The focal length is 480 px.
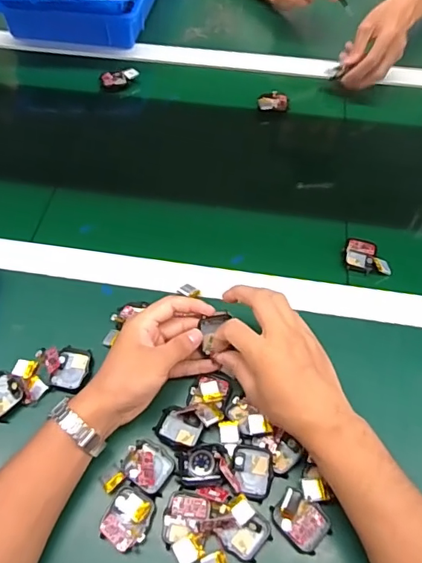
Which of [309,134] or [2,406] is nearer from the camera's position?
[2,406]

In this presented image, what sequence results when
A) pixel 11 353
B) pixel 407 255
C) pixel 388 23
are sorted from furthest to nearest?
pixel 407 255, pixel 388 23, pixel 11 353

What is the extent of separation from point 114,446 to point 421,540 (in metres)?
0.262

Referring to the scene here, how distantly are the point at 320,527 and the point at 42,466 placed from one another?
238 millimetres

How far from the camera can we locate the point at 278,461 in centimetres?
44.3

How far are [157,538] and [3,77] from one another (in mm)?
1144

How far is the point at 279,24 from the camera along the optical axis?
0.868 meters

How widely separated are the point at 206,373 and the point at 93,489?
0.478ft

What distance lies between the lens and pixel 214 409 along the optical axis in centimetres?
45.4

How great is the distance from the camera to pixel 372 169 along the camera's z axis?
1159mm

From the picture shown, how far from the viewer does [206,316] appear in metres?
0.462

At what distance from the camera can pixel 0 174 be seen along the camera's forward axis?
1249 millimetres

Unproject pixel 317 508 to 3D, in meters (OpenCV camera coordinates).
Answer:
(0.091, 0.195, 0.416)

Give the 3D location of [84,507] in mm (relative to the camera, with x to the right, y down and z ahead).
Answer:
(-111, 198, 420)

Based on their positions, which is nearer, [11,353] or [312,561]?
[312,561]

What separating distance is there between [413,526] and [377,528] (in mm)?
26

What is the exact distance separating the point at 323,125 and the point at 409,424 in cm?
90.4

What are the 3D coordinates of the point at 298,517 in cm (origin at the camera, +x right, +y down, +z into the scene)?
(7.4, 20.1, 41.1)

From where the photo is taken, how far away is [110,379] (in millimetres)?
418

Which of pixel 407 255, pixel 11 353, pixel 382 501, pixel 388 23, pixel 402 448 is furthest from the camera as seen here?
pixel 407 255

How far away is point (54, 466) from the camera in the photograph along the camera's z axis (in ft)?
1.296

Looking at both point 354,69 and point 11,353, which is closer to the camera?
point 11,353

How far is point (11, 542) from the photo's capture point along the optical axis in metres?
0.368
